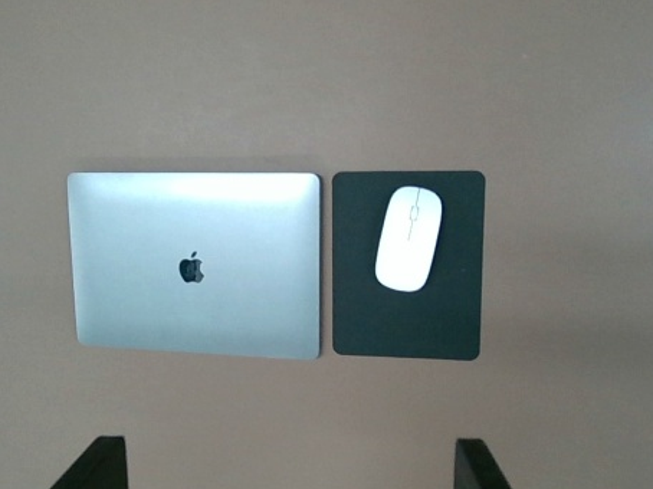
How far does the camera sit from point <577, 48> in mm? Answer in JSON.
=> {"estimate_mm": 562}
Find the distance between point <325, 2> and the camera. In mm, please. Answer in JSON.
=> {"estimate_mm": 593}
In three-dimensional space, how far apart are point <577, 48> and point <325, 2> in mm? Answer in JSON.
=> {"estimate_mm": 262}
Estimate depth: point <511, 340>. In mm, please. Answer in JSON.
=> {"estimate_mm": 608}
